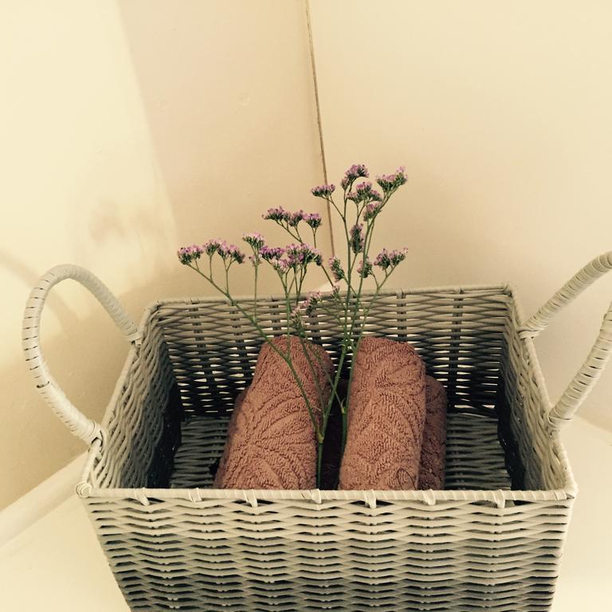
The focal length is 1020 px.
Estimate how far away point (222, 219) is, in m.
1.024
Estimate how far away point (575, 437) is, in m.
0.951
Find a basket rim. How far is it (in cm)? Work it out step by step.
Location: (319, 493)
Endpoints: (92, 445), (554, 429)
Apparent size = sqrt((554 - 92)^2 + (445 - 429)^2) = 462 px
Physical size ≈ 33.0 cm
Depth = focal length * physical size / apparent size = 1020 * 33.0 / 462 = 72.9 cm
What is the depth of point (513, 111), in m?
0.876
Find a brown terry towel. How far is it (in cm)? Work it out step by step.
Location: (276, 421)
Endpoints: (253, 487), (305, 340)
Apparent size = sqrt((305 - 253)^2 + (487 - 340)^2) = 156 px
Physical size ≈ 12.9 cm
Depth = focal length * physical size / apparent size = 1020 * 12.9 / 156 = 84.3 cm
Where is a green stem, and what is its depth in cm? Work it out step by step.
Location: (270, 344)
Endpoints: (197, 263), (321, 438)
Apparent size = sqrt((321 - 197)^2 + (438 - 263)^2) = 214 px
Physical size ≈ 17.6 cm
Depth = focal length * physical size / apparent size = 1020 * 17.6 / 214 = 83.9 cm
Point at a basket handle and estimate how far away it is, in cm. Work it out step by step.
Location: (36, 354)
Endpoints: (66, 425), (68, 264)
Apparent size = sqrt((68 - 66)^2 + (425 - 264)^2) = 161 px
Physical size ≈ 12.0 cm
Depth = focal length * physical size / apparent size = 1020 * 12.0 / 161 = 76.0 cm
